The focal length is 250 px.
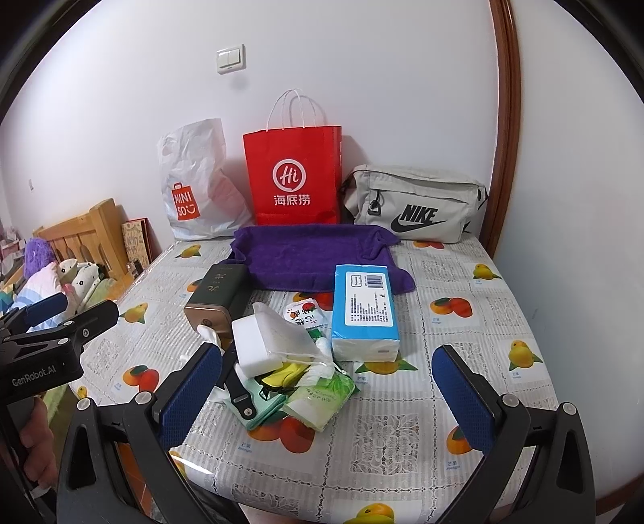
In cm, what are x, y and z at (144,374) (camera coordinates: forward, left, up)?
(29.7, 29.6, -16.2)

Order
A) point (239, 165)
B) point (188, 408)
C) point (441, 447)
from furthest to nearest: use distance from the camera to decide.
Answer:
point (239, 165), point (441, 447), point (188, 408)

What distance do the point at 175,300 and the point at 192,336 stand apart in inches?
4.86

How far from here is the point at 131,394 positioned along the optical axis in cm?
26.3

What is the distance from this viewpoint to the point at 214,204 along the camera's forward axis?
562 mm

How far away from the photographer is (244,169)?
0.68 metres

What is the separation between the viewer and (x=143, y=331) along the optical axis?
0.37 meters

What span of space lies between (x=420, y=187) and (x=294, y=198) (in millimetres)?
314

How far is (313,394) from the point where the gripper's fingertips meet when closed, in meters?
0.17

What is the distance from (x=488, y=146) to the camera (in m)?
0.56

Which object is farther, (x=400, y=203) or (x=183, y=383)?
(x=400, y=203)

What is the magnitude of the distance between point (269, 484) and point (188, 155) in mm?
653

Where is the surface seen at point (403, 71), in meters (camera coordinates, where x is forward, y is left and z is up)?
(0.481, -0.205, 0.547)

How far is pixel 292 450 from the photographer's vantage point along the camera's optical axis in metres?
0.23

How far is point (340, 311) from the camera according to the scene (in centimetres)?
33.9

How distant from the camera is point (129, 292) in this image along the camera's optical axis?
0.46 m

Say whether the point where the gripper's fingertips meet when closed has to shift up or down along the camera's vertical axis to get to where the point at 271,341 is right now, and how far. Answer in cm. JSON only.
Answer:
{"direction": "down", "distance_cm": 4.4}

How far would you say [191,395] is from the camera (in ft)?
0.24

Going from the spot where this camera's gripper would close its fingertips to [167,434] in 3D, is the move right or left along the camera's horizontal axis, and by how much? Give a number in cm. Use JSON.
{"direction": "left", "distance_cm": 5.2}

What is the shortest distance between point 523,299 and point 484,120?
532 mm

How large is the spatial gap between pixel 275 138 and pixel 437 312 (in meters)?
0.52

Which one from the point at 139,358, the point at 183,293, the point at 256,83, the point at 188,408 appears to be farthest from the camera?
the point at 256,83

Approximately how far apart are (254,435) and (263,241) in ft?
1.52

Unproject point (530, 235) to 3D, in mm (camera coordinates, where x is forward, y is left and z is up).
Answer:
(500, -549, 105)

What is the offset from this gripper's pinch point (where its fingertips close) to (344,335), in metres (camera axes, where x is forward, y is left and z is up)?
(0.176, -0.021, -0.040)

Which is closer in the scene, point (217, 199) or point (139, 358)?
point (139, 358)

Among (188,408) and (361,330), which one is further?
(361,330)
